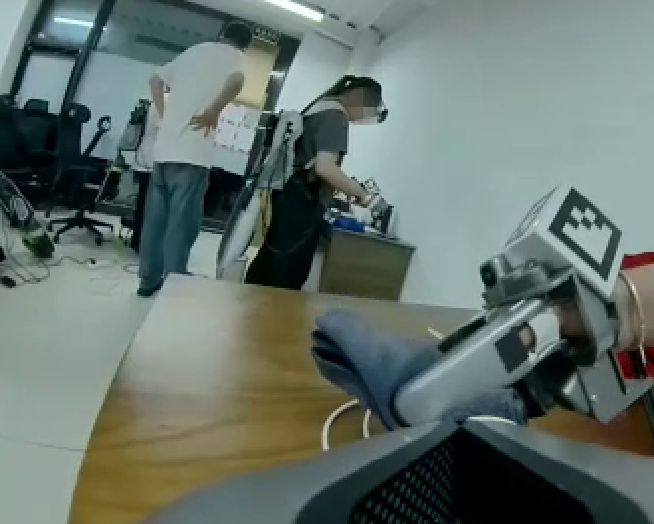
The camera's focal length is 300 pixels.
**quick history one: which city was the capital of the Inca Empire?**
Cusco was the capital of the Inca Empire.

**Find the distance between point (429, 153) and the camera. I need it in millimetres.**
1669 millimetres

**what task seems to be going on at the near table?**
Someone seems to be handling a grey-blue cloth on the table with a gripper device.

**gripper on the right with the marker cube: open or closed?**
Looks closed

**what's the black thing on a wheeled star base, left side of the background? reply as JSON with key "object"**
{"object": "office chair"}

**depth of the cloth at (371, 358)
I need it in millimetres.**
159 millimetres

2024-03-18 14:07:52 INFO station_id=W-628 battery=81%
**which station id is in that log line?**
The station id is W-628.

